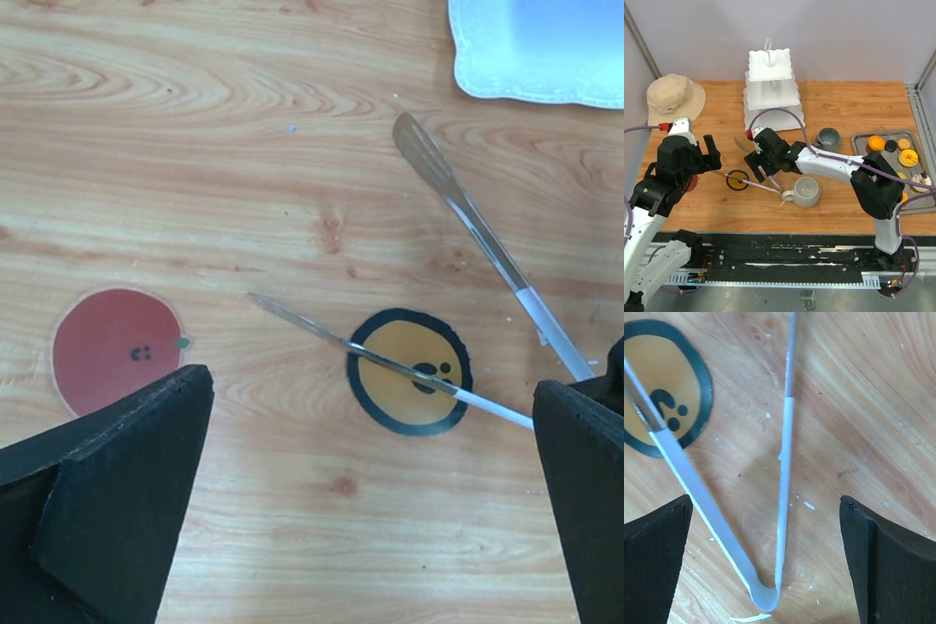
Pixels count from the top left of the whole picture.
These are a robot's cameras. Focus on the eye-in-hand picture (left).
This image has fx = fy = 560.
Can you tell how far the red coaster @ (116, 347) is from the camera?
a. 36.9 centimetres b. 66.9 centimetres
a
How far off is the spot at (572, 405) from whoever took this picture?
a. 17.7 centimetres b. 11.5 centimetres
b
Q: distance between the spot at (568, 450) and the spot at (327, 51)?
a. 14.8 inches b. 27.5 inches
a
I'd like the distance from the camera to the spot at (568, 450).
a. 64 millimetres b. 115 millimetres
b
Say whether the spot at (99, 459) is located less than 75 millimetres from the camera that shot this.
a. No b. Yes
a
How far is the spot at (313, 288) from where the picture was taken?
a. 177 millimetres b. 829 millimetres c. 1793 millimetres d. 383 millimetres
d
